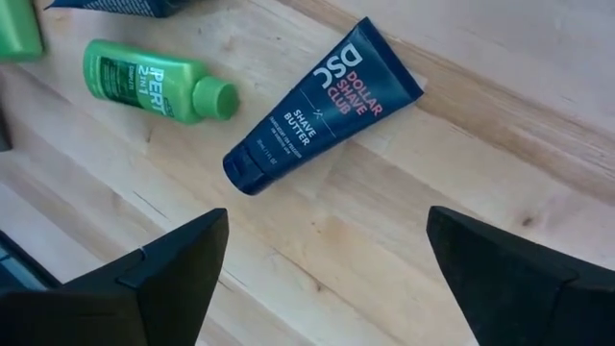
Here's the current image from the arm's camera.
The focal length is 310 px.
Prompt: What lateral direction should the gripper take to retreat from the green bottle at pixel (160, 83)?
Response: right

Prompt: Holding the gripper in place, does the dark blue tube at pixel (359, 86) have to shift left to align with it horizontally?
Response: yep

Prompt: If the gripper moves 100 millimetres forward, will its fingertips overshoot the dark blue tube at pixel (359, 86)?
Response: yep

